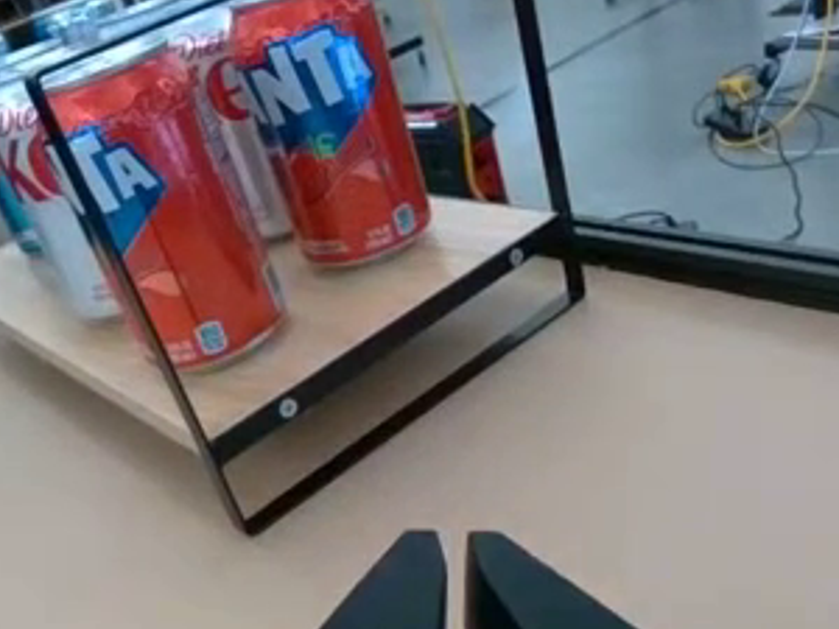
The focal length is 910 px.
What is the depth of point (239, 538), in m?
0.36
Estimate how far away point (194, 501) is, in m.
0.39
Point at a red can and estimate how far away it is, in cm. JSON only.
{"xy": [311, 51], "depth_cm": 37.1}
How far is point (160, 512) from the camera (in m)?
0.39
